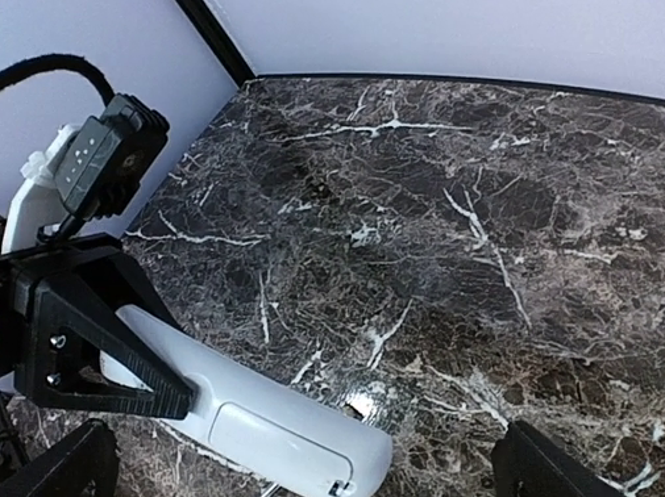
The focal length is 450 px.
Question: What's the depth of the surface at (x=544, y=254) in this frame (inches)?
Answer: It's about 14.1 inches away.

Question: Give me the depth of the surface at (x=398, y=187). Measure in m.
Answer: Approximately 0.470 meters.

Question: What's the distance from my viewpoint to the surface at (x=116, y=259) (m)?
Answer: The depth is 0.207 meters.

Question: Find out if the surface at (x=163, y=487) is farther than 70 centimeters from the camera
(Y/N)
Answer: N

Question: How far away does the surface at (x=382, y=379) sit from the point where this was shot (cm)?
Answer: It's 36.0 centimeters away.

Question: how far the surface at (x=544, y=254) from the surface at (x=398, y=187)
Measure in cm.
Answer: 17.3 centimeters or so.

